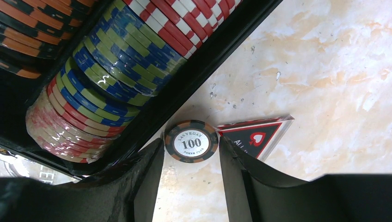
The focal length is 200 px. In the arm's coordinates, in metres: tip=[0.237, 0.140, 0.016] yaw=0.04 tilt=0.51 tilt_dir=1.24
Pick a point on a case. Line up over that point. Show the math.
Case: pixel (185, 83)
Where the gripper would land: (190, 139)
Offset right in the picture ≈ -0.008 m
Offset up in the picture ≈ 0.050 m
Picture right, in the arm's axes = (cos(yaw), sin(yaw)) = (cos(0.04), sin(0.04)) = (0.999, 0.040)
Picture up, in the arm's axes = (-sin(yaw), cos(yaw)) = (-0.040, 0.999)
Move = offset right × picture right + offset up × picture up = -0.008 × (0.999, 0.040) + 0.050 × (-0.040, 0.999) = (-0.010, 0.050) m
Target = tip + move = (0.237, 0.140) + (-0.010, 0.050) = (0.227, 0.190) m
Distance to move = √((-0.010)² + 0.050²) = 0.051 m
Lined up before the move (within 0.02 m)? 0.051 ≥ 0.02, so no
